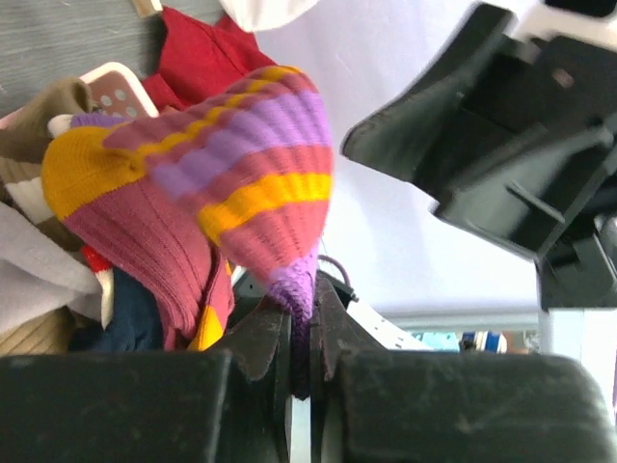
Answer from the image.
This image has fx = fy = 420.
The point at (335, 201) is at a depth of 74.3 cm.
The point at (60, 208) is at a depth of 19.7 cm.
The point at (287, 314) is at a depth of 10.2 cm.
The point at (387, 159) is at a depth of 20.0 cm.
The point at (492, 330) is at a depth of 73.0 cm.
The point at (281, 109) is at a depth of 14.6 cm.
